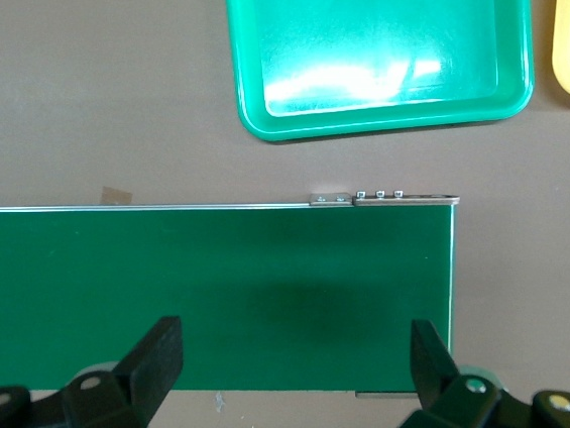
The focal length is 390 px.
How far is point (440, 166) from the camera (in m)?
0.359
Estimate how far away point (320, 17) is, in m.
0.349
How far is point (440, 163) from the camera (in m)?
0.359
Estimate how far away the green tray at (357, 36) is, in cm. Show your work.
Real size: about 25.0 cm
Edges: (232, 42), (529, 30)
Size in the image = sqrt((529 - 232)^2 + (42 - 30)^2) = 297 px
Distance = focal length * real size / size in the image = 390 * 25.0 / 297 = 32.8 cm
